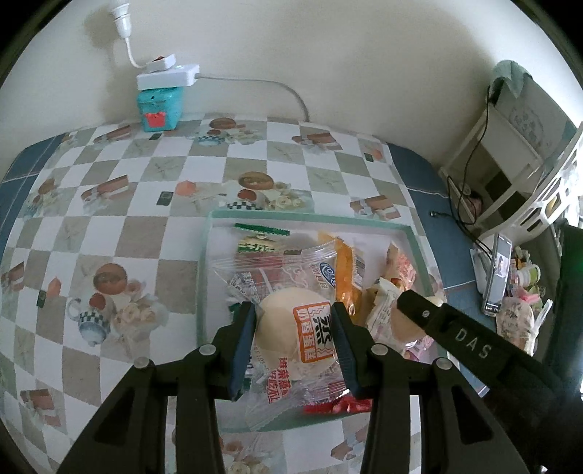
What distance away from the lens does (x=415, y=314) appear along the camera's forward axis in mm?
134

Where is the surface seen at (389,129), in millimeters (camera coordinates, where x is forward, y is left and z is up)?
(465, -249, 305)

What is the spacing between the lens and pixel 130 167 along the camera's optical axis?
0.278 m

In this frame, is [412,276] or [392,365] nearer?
[392,365]

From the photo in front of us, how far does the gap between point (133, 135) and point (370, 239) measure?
472mm

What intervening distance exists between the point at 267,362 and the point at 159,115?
422 millimetres

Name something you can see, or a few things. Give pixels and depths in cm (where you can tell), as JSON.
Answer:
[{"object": "clear wrapper", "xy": [280, 324]}, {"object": "teal box", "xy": [160, 106], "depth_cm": 28.0}]

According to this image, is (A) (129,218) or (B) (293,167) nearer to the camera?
(A) (129,218)

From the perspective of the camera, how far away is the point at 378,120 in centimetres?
44.4

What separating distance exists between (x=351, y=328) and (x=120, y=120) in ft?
1.865

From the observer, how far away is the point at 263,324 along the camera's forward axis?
109 mm

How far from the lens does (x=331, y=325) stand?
10.8cm

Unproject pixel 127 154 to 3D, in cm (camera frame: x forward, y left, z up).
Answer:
(29.0, 28.8, 17.1)

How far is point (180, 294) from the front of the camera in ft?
0.712

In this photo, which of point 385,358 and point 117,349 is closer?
point 385,358

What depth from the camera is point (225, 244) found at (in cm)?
25.3

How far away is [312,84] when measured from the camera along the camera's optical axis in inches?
14.22

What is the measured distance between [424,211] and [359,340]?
16.10 inches
